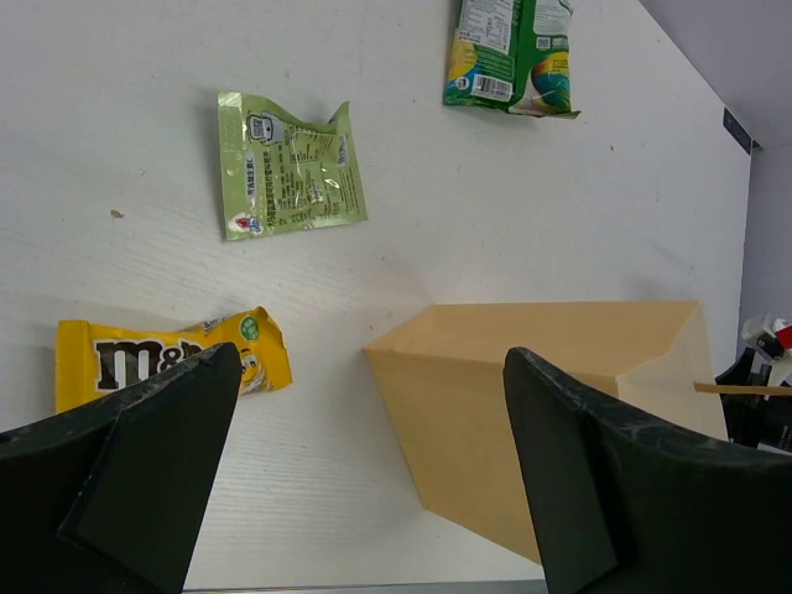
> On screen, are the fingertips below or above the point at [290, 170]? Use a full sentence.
In the image, the fingertips are below the point at [290, 170].
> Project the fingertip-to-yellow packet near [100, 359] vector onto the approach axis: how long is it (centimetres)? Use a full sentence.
The approach depth from the fingertips to the yellow packet near [100, 359] is about 4.9cm.
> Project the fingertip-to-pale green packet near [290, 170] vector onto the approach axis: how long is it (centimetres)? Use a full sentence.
The approach depth from the fingertips to the pale green packet near [290, 170] is about 19.2cm.
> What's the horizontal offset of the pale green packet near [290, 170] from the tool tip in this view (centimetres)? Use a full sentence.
For the fingers to line up with the pale green packet near [290, 170], the hand should shift 6.1cm to the left.
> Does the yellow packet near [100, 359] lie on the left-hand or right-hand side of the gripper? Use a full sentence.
Horizontally, the yellow packet near [100, 359] is offset from the gripper to the left.
